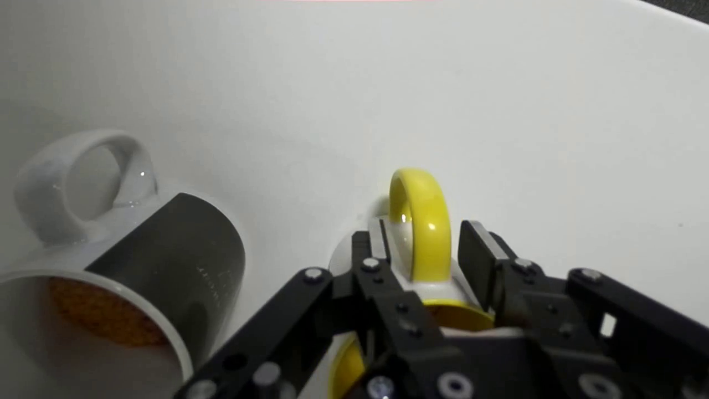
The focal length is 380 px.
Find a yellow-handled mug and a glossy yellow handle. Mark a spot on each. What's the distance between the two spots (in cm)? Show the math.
Yellow-handled mug: pixel (417, 223), depth ≈ 15.1 cm
Glossy yellow handle: pixel (417, 201), depth ≈ 15.6 cm
Difference across the image ≈ 0.9 cm
Depth difference = 15.6 - 15.1 = 0.5 cm
Straight-line distance = √(difference across the image² + depth difference²) = √(0.9² + 0.5²) = 1.0 cm
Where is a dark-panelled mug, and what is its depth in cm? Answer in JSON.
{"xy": [139, 295], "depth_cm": 13.3}
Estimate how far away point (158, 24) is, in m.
0.195
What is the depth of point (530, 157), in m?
0.226
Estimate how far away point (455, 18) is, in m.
0.201
